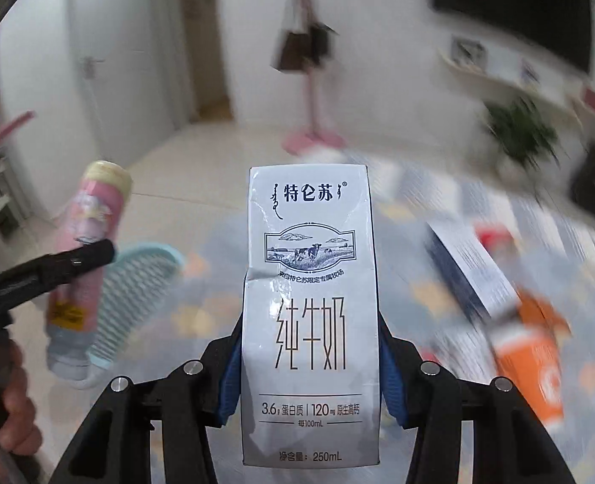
Can you tell me which is farther away, the white milk carton seen at column 310, row 318 or the spot at column 201, row 219?
Answer:
the spot at column 201, row 219
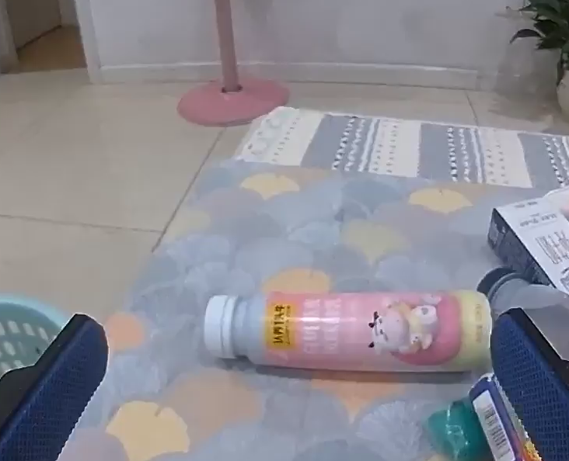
Can you tell me which is farther away, the spot at column 492, row 195 or the pink bottle seen at column 345, row 331?
Answer:
the spot at column 492, row 195
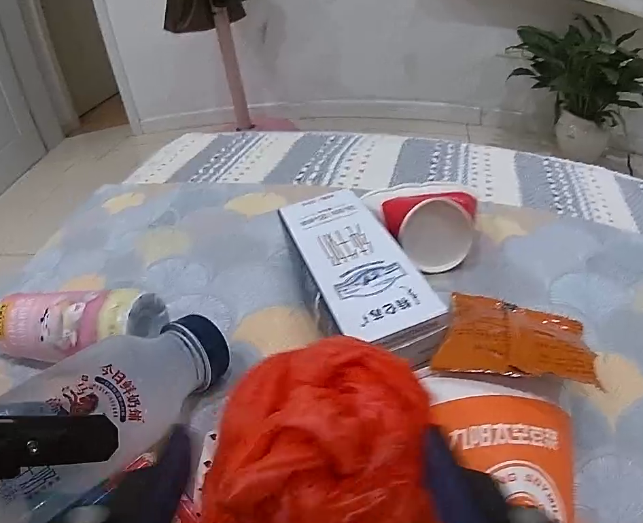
Can you tell me which is farther away, the orange bag seen at column 310, row 481 or the carton seen at column 358, row 270?
Answer:
the carton
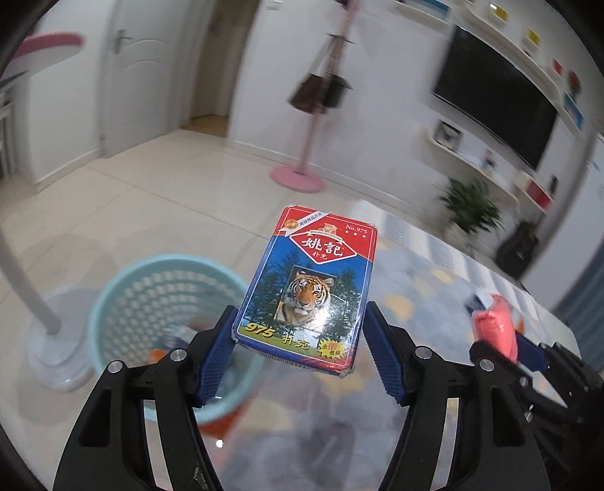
Can you tell me which is farther away, the spot at column 299, row 235 or the spot at column 373, row 215?
Answer:
the spot at column 373, row 215
